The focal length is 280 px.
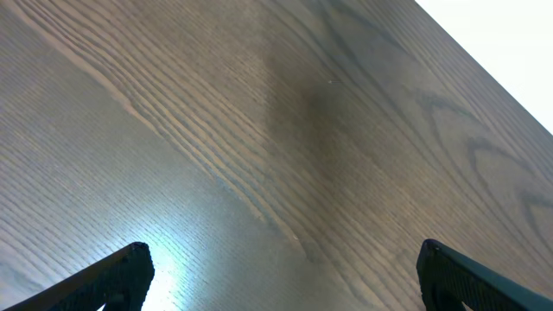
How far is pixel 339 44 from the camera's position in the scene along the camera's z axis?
35.8 cm

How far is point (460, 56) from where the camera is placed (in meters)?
0.386

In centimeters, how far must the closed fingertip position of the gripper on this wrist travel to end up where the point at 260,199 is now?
23.4

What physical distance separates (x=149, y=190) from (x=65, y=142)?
103 millimetres

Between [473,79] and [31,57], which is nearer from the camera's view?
[31,57]

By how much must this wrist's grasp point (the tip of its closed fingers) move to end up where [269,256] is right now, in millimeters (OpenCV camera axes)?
(-9, 82, 229)

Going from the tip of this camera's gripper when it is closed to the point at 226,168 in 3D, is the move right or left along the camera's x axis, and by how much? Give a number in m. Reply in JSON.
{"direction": "left", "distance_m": 0.058}

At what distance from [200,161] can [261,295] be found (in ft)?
0.555

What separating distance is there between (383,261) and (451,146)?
17.8cm

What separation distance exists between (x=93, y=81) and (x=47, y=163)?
0.327ft

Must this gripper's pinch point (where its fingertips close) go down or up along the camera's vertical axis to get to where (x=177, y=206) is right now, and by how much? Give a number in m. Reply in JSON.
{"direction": "down", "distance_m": 0.022}

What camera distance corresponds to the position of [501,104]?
391 millimetres

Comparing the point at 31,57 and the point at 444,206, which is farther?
the point at 444,206

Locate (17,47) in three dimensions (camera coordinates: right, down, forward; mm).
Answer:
(-279, -116, 297)

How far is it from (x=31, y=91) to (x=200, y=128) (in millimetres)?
181

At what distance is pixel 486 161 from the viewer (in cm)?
38.1

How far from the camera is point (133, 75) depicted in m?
0.315

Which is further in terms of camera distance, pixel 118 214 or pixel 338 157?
pixel 338 157

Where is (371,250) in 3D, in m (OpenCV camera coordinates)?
(0.115, 0.116, 0.345)

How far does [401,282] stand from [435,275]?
1.019 ft

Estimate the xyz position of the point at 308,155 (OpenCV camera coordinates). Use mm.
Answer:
(36, 0, 341)

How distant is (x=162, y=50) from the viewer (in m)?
0.322

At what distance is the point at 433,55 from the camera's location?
379mm

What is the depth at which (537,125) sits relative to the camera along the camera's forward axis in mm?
398

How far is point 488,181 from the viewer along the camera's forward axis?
37.9 centimetres
